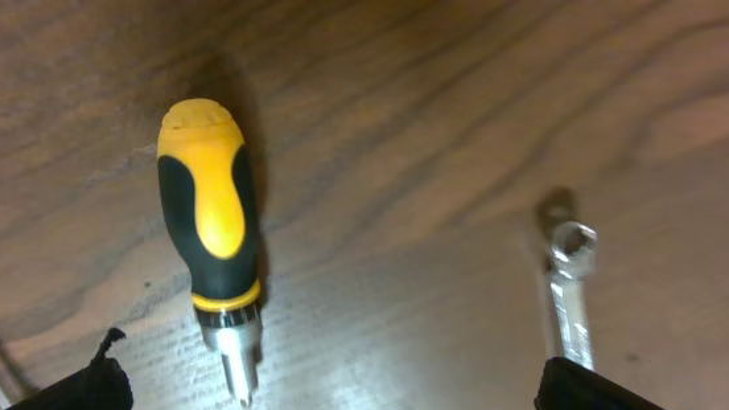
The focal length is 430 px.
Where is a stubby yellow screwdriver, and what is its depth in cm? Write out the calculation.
Location: (206, 184)
Endpoints: (183, 258), (256, 249)
Size in pixels = √((256 - 183)² + (258 - 249)²) = 74 px
True size ≈ 2.3 cm
Depth = focal length · true size / size in pixels = 430 · 2.3 / 74 = 13.4 cm
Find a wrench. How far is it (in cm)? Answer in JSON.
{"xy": [573, 237], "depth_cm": 17.1}
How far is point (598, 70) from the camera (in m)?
0.153
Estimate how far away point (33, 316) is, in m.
0.166
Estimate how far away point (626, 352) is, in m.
0.189
